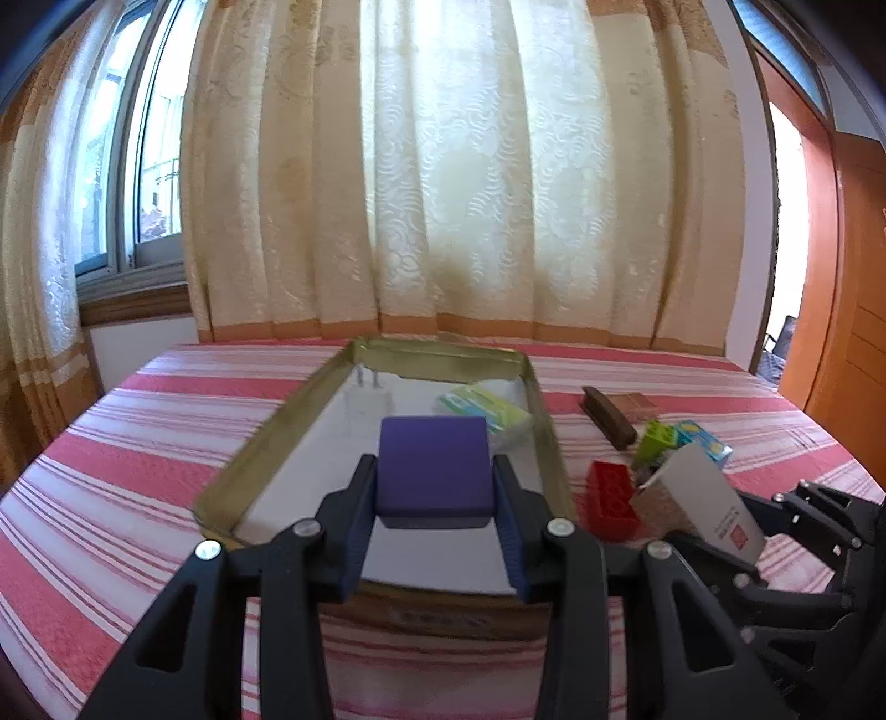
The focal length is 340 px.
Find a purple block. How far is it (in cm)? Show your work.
Location: (435, 471)
Edge pixels: (377, 472), (490, 472)
Span in pixels = 490 - 377 = 113 px
Physical span: about 3.7 cm
Distance from the camera = focal length * physical span / span in pixels = 340 * 3.7 / 113 = 11.1 cm
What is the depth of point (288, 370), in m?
0.415
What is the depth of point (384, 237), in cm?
44.2
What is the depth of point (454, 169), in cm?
43.6
